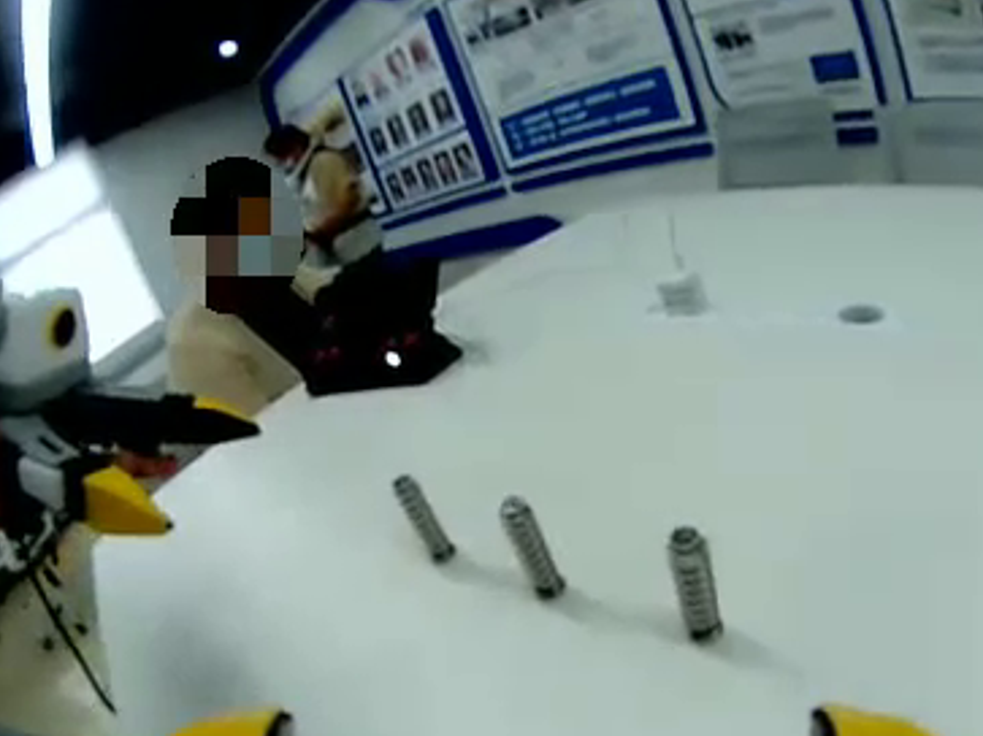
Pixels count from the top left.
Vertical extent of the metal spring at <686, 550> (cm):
5.6
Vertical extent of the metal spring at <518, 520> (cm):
5.5
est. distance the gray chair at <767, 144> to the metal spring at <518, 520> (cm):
190.7
